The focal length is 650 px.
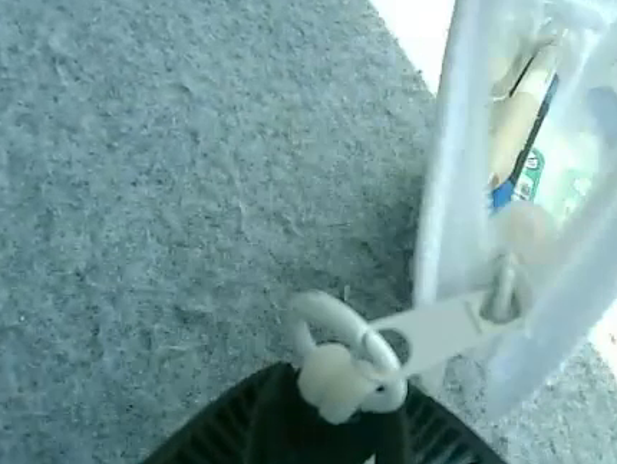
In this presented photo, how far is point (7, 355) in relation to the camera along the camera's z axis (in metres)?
0.215

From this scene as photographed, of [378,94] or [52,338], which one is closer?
[52,338]

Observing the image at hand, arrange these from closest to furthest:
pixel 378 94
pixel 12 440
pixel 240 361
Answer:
pixel 12 440 → pixel 240 361 → pixel 378 94

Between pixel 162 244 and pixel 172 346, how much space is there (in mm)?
40

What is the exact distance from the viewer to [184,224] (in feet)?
0.835

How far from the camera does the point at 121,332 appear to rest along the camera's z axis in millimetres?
228

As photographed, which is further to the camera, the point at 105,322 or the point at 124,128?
the point at 124,128

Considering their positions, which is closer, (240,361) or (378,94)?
(240,361)

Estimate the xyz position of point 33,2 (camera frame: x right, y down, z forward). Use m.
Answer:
(-0.113, -0.095, 0.286)

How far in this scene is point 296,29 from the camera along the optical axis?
32.1 cm

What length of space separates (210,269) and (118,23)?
0.121 meters

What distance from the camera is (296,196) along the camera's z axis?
0.902ft

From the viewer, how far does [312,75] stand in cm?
31.0

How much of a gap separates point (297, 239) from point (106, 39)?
0.118 m

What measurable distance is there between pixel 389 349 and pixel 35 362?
5.66 inches

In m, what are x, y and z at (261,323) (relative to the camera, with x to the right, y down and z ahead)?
(-0.017, 0.034, 0.243)

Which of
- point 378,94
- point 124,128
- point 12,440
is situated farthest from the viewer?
point 378,94

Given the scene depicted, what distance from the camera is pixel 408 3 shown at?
35.4cm

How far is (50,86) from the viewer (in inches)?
10.56

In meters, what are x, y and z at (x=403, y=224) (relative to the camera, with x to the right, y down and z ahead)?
(0.042, -0.003, 0.284)

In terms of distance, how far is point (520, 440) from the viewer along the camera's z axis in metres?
0.248

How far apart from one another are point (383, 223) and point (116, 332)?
11.8 cm

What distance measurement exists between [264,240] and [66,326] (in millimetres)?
78
